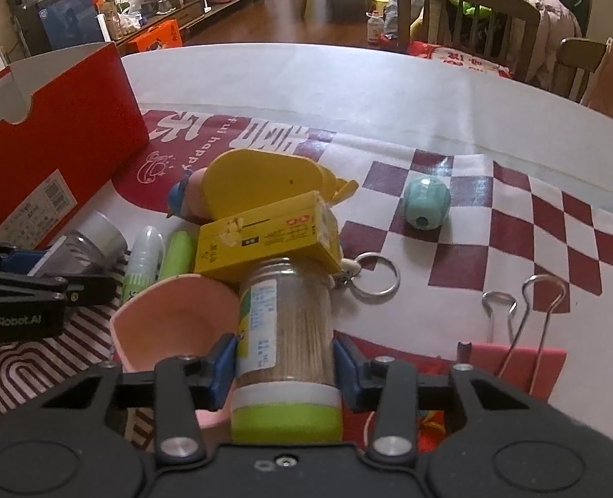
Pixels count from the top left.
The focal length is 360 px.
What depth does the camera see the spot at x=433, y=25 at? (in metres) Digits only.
1.428
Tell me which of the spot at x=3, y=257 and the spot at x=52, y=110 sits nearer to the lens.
spot at x=3, y=257
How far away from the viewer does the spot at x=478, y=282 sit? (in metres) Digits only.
0.196
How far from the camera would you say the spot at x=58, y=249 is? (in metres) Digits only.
0.168
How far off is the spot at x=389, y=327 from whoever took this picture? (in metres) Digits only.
0.190
